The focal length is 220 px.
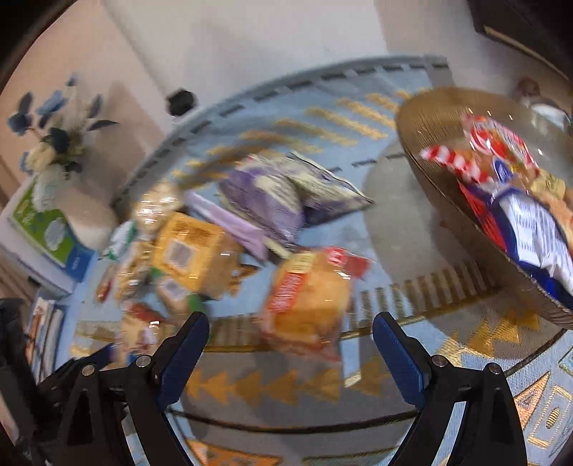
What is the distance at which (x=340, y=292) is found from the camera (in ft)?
0.411

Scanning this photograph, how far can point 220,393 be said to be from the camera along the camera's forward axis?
0.438ft

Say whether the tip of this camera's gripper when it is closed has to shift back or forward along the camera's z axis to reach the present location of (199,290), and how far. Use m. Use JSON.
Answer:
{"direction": "forward", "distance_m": 0.026}

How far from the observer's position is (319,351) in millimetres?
116

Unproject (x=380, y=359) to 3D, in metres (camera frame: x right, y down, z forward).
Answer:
(0.056, 0.064, 0.115)

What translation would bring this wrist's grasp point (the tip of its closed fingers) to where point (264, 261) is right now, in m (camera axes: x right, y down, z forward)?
(-0.020, -0.030, 0.059)

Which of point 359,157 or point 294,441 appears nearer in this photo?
point 294,441

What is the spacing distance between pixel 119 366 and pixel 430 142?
0.337 m

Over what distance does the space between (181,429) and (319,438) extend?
11.3 cm

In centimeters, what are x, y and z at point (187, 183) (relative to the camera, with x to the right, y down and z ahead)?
(-13.6, -9.5, 26.6)

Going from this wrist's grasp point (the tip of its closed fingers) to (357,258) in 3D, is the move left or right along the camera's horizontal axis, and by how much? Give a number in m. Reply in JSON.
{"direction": "right", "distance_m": 0.042}

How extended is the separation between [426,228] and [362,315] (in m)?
0.088

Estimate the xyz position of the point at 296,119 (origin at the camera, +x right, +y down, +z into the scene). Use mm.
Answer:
(10, -152, 219)

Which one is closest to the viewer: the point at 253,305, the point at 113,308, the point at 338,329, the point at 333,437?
the point at 333,437

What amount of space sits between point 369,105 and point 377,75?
0.138 feet

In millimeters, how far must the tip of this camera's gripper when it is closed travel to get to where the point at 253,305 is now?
47

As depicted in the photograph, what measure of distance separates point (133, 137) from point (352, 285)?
41.0 centimetres

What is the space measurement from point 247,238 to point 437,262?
5.77 inches

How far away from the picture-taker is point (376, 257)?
6.09 inches

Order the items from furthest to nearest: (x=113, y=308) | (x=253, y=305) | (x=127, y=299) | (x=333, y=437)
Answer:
(x=113, y=308), (x=127, y=299), (x=253, y=305), (x=333, y=437)

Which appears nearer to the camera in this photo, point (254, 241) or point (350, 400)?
point (350, 400)

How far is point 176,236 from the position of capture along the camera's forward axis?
175 millimetres

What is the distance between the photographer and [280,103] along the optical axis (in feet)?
0.667

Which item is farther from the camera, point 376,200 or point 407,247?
point 376,200

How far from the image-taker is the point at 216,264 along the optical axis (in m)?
0.162

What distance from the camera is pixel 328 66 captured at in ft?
0.571

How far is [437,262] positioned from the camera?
133 mm
